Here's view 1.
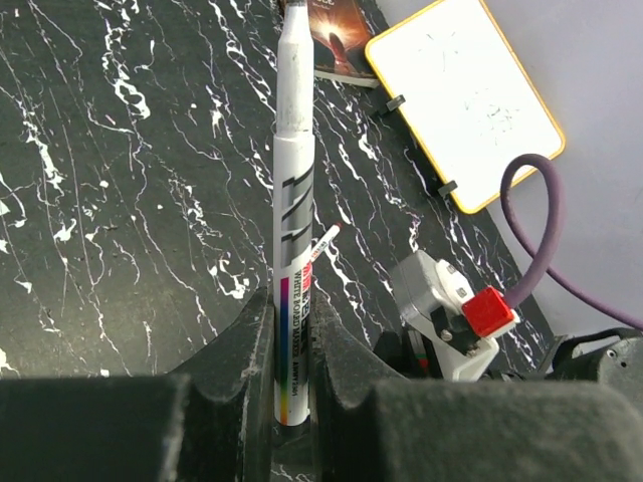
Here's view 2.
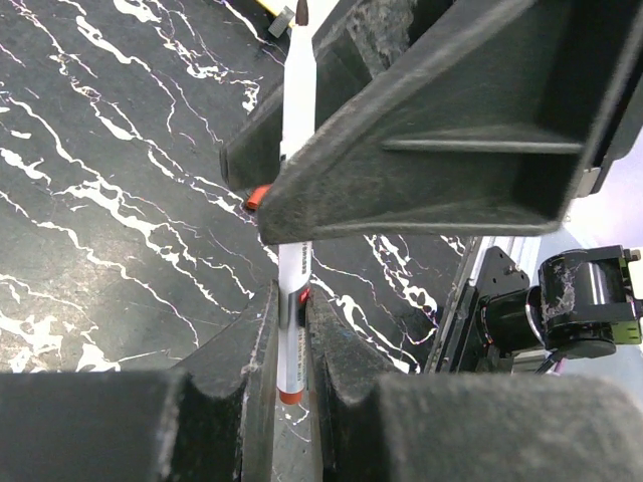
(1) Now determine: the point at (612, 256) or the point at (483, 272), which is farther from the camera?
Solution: point at (483, 272)
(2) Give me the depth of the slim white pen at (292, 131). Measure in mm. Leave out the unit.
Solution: 118
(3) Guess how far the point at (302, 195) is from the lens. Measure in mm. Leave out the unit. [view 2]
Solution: 98
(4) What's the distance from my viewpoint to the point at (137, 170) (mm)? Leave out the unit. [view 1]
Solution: 374
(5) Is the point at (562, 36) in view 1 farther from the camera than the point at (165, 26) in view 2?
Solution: yep
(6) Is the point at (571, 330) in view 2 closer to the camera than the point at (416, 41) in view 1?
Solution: yep
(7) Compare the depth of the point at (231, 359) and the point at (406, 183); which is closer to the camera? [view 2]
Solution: point at (231, 359)
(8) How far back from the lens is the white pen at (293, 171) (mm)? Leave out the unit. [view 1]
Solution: 103
